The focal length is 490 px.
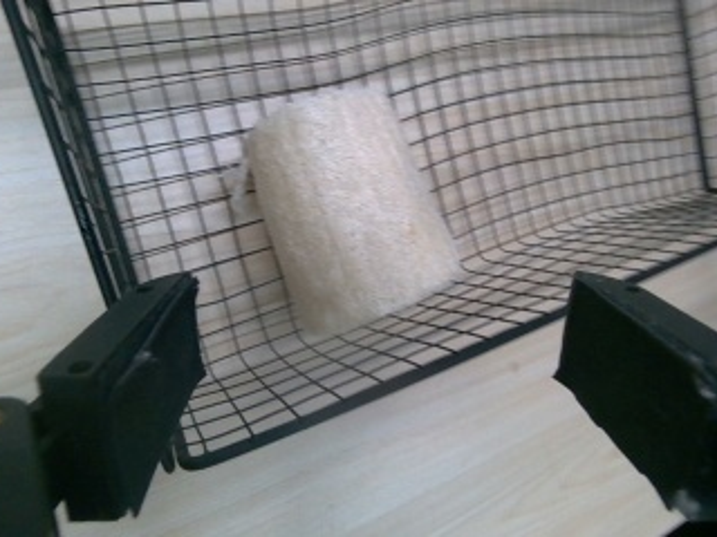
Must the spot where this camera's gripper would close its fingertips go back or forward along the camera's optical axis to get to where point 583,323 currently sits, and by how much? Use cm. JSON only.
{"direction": "back", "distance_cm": 2.3}

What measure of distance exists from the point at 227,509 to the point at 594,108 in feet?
0.948

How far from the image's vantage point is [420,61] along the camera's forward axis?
23.7cm

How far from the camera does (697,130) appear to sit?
33.3 centimetres

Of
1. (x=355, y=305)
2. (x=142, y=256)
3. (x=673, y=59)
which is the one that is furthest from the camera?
(x=673, y=59)

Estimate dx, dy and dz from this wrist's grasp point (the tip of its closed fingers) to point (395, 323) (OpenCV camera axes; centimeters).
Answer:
(1.4, 1.9, 12.2)

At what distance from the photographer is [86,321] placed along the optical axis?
17.8cm

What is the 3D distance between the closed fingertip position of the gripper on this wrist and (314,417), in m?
0.039

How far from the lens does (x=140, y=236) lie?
0.606 ft

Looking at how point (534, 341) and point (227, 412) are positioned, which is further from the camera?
point (534, 341)

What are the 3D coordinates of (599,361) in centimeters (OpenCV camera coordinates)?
(4.2, 1.6, 8.6)

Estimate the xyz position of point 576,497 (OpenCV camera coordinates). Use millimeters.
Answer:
(130, 137, 296)

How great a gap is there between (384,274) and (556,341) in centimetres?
16.8

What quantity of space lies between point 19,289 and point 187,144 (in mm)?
82

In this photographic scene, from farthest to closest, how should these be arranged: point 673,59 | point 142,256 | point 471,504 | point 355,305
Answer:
point 673,59, point 471,504, point 142,256, point 355,305

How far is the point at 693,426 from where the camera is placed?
6.7 cm

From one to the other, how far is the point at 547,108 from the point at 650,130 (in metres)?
0.087

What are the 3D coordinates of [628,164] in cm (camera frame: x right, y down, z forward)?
(16.4, -6.4, 30.4)

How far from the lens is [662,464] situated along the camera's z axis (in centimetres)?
7.2

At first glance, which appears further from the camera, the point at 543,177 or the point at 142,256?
the point at 543,177

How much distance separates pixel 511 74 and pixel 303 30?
11.7 cm

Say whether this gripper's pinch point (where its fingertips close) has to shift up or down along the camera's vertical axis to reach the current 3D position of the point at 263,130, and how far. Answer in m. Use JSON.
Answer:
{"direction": "up", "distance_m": 0.054}

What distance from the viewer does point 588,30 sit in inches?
11.25

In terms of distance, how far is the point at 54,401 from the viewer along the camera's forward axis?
6.1 cm

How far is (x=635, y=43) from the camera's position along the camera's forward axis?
30.3 centimetres

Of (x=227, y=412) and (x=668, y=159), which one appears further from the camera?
(x=668, y=159)

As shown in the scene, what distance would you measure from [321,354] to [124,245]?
0.095m
